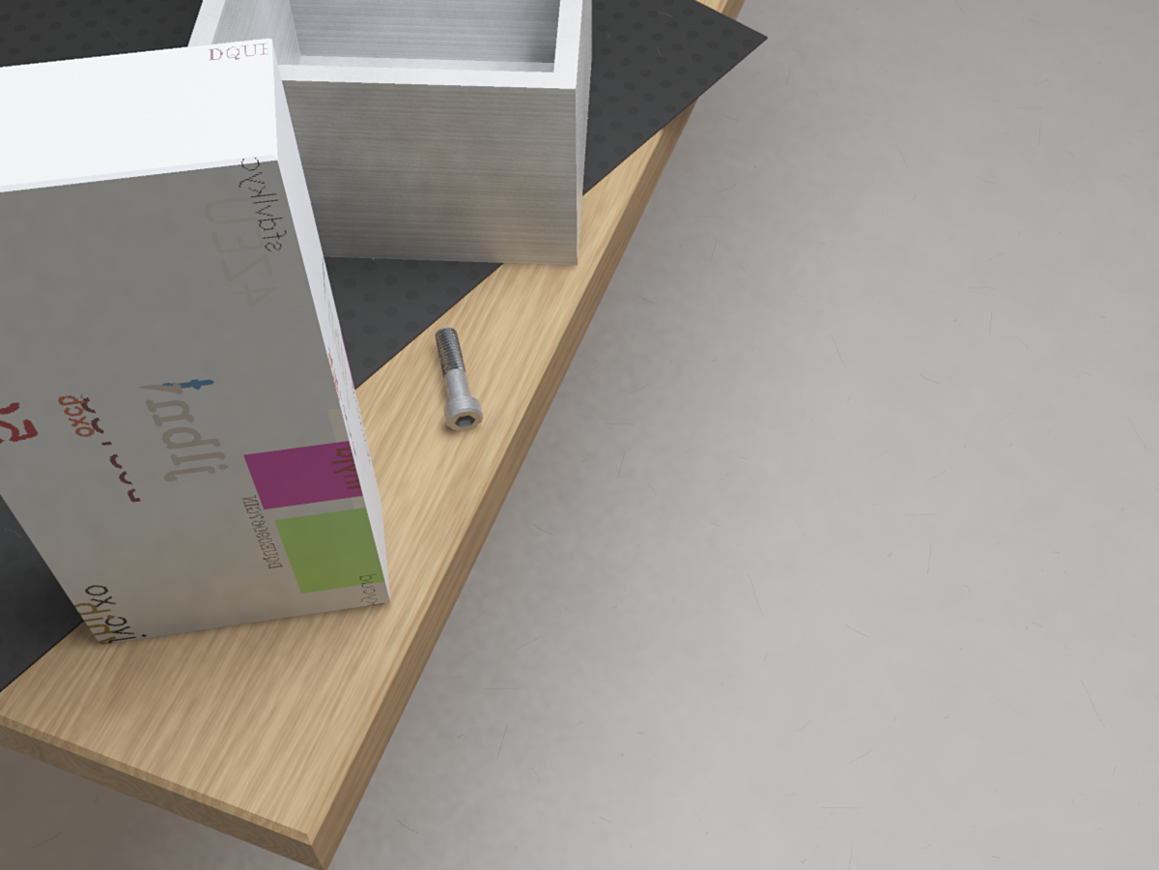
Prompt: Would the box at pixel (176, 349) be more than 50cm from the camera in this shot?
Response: no

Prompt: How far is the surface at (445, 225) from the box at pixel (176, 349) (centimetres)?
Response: 18.9cm

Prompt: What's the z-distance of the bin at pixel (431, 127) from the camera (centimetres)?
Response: 44.0cm

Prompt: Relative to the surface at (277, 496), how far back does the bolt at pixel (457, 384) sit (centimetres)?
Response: 9.4cm

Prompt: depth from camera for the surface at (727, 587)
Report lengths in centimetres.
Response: 111.5cm

